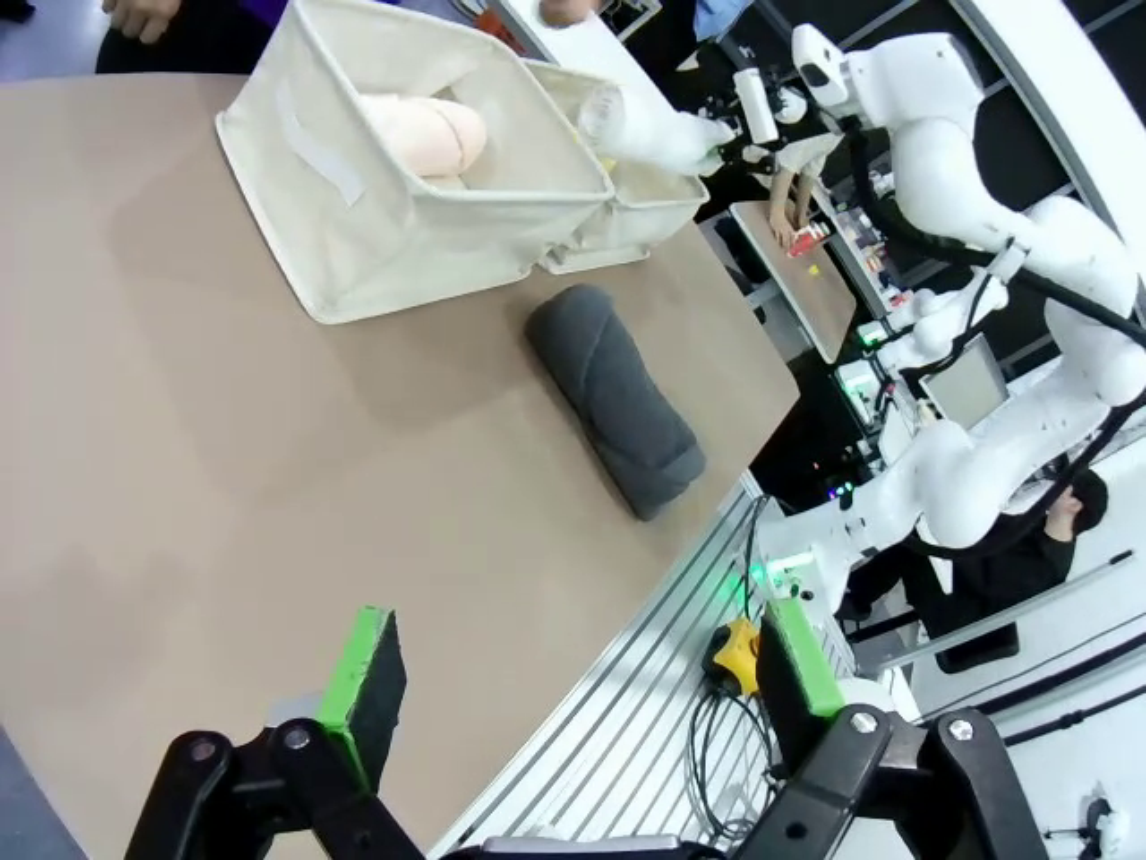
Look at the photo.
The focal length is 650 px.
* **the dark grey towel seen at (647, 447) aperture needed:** 7 centimetres
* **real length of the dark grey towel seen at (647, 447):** 21 centimetres
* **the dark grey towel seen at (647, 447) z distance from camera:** 56 centimetres
